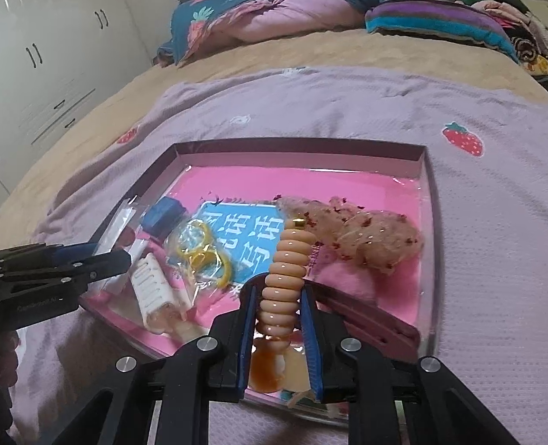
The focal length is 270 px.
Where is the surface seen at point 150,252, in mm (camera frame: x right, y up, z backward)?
(-113, -27, -222)

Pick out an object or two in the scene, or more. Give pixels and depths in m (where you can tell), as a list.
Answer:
- peach spiral hair tie (283, 284)
- speckled gauze bow (361, 238): 0.131 m

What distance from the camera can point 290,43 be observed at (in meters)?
0.835

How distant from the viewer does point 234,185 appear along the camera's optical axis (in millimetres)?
289

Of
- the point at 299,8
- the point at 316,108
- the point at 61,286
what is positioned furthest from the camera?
the point at 299,8

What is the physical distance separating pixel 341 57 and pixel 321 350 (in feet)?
2.306

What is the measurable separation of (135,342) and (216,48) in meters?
1.304

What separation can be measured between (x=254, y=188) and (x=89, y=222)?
0.253 meters

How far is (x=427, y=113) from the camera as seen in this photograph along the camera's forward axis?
30.1cm

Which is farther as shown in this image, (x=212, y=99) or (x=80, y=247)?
(x=212, y=99)

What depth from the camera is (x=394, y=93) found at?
356 millimetres

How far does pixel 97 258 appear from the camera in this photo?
0.527ft

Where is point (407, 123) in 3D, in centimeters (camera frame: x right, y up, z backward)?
(17.0, 12.8, -29.1)

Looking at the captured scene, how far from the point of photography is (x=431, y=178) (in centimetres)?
18.9

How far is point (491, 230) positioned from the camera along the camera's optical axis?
0.551 ft

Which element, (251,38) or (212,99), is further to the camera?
(251,38)

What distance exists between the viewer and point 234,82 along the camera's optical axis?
50.5cm

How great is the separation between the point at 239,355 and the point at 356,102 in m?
0.379
